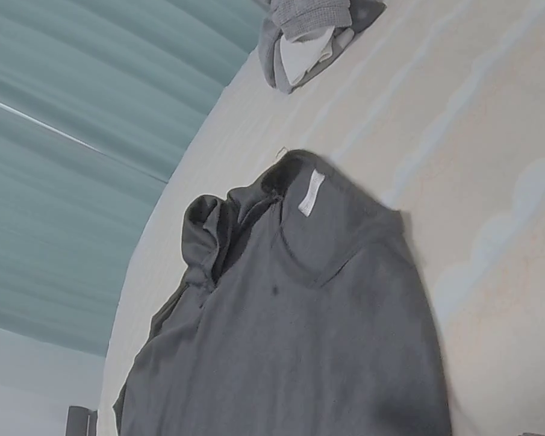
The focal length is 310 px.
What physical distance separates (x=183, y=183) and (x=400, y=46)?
77.0 centimetres

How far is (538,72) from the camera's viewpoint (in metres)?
0.117

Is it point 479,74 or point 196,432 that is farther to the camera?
point 196,432

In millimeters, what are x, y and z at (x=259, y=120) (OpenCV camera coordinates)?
(-24, -151, 498)

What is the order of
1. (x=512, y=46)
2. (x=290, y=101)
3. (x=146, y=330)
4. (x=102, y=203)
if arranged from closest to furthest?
(x=512, y=46) < (x=290, y=101) < (x=146, y=330) < (x=102, y=203)

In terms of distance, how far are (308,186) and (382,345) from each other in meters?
0.149

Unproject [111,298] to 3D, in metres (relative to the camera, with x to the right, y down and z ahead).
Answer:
(-1.149, 0.503, 2.118)

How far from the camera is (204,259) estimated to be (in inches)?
12.48

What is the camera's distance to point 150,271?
79.0 cm

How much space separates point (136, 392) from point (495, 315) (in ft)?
1.810

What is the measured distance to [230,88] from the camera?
1.097 metres

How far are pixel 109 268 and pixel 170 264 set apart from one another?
5.496 feet

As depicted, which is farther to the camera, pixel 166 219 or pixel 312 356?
pixel 166 219

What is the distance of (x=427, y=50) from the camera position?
8.22 inches

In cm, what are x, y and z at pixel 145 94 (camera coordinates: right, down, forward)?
(-63.0, -60.3, 153.0)

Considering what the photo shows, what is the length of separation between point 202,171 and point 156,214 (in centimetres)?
64.6

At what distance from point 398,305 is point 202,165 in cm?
69.7

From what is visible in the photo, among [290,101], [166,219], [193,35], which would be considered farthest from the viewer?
[193,35]

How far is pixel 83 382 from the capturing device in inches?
83.38

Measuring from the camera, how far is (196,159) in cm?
92.6

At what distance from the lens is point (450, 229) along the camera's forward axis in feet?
0.407

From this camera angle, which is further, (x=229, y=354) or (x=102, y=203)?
(x=102, y=203)

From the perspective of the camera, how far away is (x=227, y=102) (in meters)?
0.959
